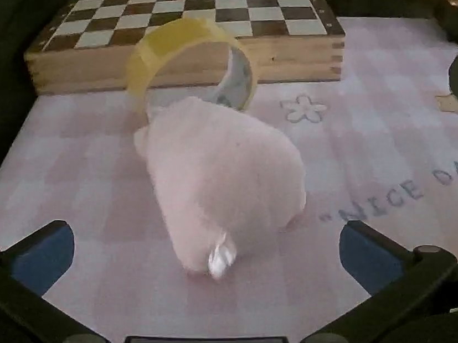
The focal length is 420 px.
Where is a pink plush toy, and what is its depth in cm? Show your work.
Pixel: (227, 176)
Edges: (159, 204), (298, 152)
Apparent span = √((298 − 159)² + (204 − 152)²) = 148 px
Physical span ≈ 7.5 cm
Distance = focal length × physical span ÷ apparent span = 420 × 7.5 ÷ 148 = 21.3 cm
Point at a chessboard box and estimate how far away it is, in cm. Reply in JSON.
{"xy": [61, 66], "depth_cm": 35.3}
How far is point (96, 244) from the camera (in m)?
0.24
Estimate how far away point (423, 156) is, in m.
0.28
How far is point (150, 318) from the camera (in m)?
0.20
